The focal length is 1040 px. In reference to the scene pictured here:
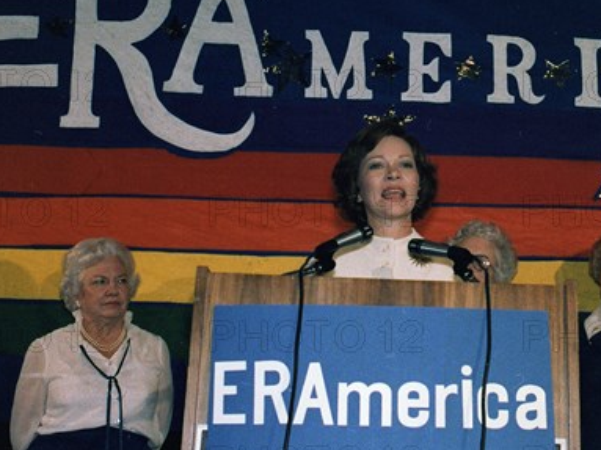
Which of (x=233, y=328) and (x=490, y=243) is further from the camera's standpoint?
(x=490, y=243)

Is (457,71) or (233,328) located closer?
(233,328)

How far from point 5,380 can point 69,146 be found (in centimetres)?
88

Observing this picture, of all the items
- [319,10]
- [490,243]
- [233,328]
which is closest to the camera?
[233,328]

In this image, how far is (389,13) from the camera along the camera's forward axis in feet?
13.2

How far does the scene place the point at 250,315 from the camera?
1873mm

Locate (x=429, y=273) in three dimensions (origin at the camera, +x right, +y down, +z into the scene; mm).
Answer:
(330, 125, 2659)

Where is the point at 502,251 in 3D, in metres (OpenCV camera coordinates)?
(0.67, 0.09, 3.40)

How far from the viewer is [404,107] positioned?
13.0 feet

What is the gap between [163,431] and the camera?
3.43 meters

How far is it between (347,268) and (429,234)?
1244 mm

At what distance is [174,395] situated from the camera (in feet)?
12.3

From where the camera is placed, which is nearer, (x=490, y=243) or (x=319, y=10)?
(x=490, y=243)

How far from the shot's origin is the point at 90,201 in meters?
3.89

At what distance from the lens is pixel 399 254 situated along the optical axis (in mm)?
2712

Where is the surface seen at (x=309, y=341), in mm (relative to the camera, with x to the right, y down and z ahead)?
(17, 206, 1847)

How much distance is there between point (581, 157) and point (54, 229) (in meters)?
2.00

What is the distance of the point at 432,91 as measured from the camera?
3.96m

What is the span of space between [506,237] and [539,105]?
772 millimetres

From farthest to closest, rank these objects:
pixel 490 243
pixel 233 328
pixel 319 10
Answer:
pixel 319 10 > pixel 490 243 > pixel 233 328

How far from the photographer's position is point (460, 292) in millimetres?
1885

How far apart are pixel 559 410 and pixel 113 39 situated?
2642 mm

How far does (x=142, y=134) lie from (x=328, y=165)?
0.70 m
